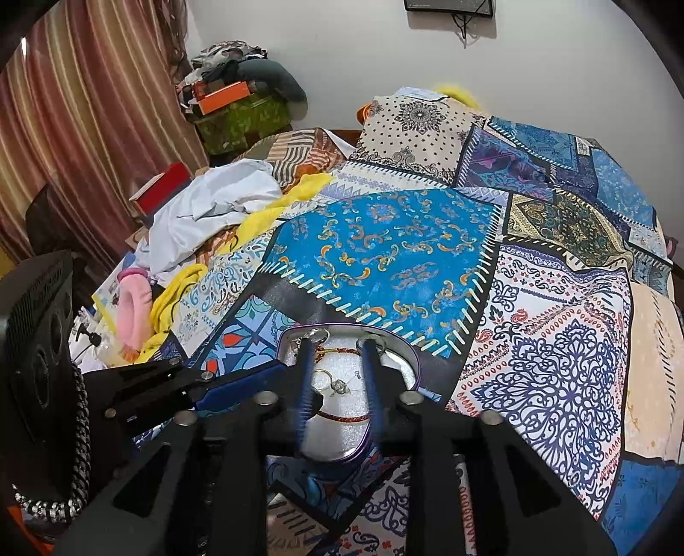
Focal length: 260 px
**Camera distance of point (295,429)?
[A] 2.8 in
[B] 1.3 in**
[A] 2.8 in

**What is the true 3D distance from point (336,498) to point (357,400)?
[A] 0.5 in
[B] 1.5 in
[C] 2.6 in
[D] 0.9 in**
[C] 2.6 in

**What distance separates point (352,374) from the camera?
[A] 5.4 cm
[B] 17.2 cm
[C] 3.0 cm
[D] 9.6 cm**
[B] 17.2 cm

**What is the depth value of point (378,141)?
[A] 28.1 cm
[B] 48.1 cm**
[B] 48.1 cm

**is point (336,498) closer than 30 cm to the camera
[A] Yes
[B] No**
[A] Yes

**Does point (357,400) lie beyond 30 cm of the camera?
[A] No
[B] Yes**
[A] No

